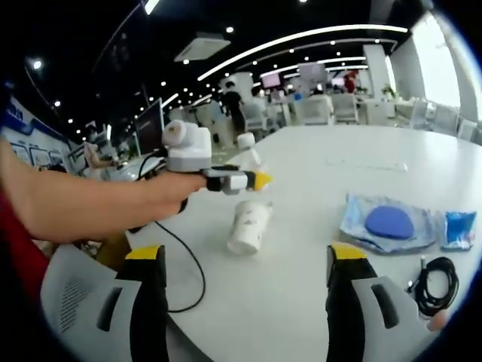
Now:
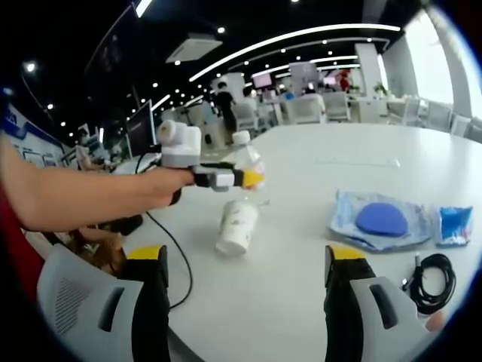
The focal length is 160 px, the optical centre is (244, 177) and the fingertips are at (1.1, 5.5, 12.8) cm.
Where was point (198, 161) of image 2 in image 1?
[209, 164]
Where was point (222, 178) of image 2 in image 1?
[236, 180]
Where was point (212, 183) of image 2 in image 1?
[225, 186]
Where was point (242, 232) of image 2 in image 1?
[254, 232]
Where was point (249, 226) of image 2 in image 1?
[260, 226]
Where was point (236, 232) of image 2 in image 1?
[248, 232]
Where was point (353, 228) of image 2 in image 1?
[362, 230]
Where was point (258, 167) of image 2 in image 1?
[263, 169]
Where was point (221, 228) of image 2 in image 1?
[233, 227]
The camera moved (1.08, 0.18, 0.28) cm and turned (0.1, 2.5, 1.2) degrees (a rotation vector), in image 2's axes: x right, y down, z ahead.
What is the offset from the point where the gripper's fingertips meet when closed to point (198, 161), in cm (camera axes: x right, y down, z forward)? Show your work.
Same point in image 1: (209, 164)
Lens distortion: small
Without the rotation = (209, 164) rotated by (-0.1, -2.5, -1.2) degrees = (201, 165)
Disparity in y = 165 - 161 = 4 px, too small to triangulate
Depth ≈ 25.0 cm
Right of the camera ≈ -7.4 cm
Down from the camera ≈ -2.6 cm
From the fingertips = (right, down, depth) - fingertips = (-7.4, -2.6, 25.0) - (1.1, 5.5, 12.8) = (-8.5, -8.1, 12.2) cm
Between the fingers? no
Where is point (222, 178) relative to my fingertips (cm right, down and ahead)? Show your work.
Same point in image 1: (236, 180)
Lens distortion: small
Without the rotation = (236, 180) rotated by (-0.1, -2.5, -1.2) degrees = (229, 181)
Disparity in x = 229 - 222 = 7 px, too small to triangulate
Depth ≈ 24.4 cm
Right of the camera = (x - centre x) × depth / focal length = (222 - 244) × 24.4 / 160 = -3.4 cm
Down from the camera = (y - centre y) × depth / focal length = (178 - 177) × 24.4 / 160 = 0.2 cm
From the fingertips = (right, down, depth) - fingertips = (-3.4, 0.2, 24.4) - (1.1, 5.5, 12.8) = (-4.5, -5.3, 11.6) cm
Between the fingers? no
